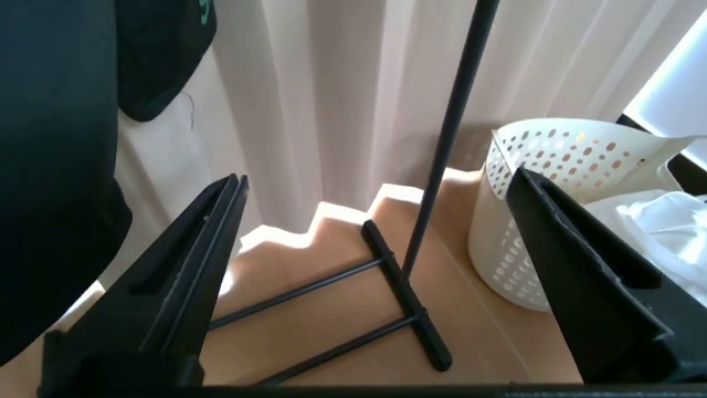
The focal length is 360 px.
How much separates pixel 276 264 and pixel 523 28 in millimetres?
835

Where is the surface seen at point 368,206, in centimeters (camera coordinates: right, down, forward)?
(5.5, 1.6, 107.1)

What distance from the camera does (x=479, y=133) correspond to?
1051mm

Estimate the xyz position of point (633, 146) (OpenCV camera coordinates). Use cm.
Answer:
(67.8, -13.0, 85.3)

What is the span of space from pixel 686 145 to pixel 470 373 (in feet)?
2.224

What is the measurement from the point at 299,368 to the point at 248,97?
0.580 metres

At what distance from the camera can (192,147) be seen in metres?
0.706

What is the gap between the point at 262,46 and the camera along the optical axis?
589mm

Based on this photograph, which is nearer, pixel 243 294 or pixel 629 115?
pixel 243 294

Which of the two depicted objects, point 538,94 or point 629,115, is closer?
point 538,94

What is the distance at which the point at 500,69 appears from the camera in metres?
0.887

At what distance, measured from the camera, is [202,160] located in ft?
2.425

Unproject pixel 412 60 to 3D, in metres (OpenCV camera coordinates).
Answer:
(0.141, -0.314, 0.806)

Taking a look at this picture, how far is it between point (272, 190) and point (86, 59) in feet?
2.094

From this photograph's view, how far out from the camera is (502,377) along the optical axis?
2.584ft

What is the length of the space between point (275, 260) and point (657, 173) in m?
0.950

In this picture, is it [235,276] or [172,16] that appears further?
[235,276]

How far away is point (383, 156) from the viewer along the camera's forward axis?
3.256 ft

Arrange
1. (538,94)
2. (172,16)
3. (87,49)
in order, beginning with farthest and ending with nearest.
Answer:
1. (538,94)
2. (172,16)
3. (87,49)

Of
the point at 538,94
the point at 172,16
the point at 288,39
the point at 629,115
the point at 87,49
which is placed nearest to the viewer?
the point at 87,49

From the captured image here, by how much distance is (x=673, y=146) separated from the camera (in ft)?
2.591

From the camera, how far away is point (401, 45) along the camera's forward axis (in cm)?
76.1

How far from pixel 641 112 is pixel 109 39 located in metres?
1.580
